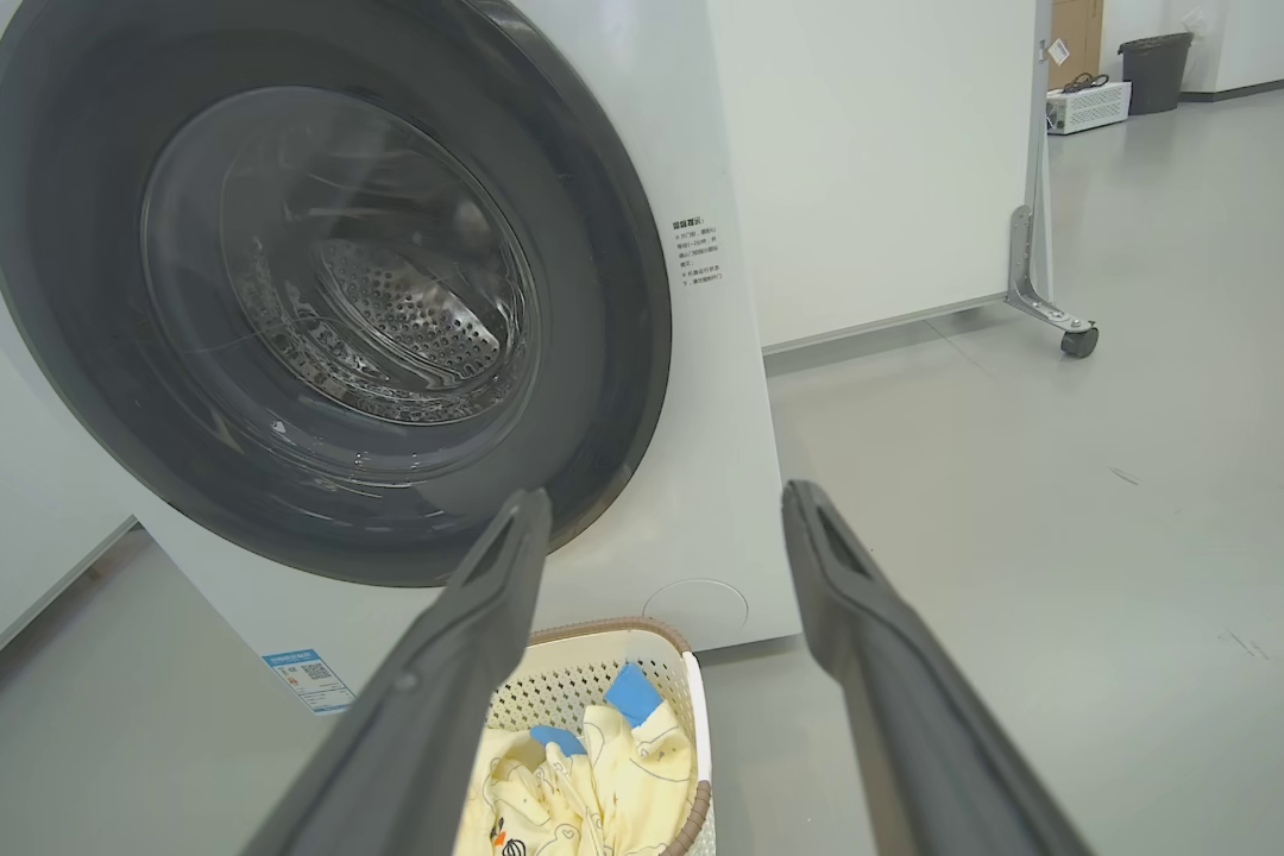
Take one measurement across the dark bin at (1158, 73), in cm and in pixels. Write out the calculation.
Real size ≈ 25.0 cm
Endpoints: (1124, 79), (1183, 70)
Size in pixels = sqrt((1183 - 1124)^2 + (79 - 70)^2) = 60 px
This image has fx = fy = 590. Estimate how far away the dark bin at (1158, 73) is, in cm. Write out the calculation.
Distance = focal length * real size / size in pixels = 590 * 25.0 / 60 = 245.8 cm
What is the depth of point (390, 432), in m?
0.519
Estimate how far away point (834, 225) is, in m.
1.025
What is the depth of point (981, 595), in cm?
64.0
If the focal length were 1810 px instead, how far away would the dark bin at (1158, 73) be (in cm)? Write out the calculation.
Distance = focal length * real size / size in pixels = 1810 * 25.0 / 60 = 754.2 cm
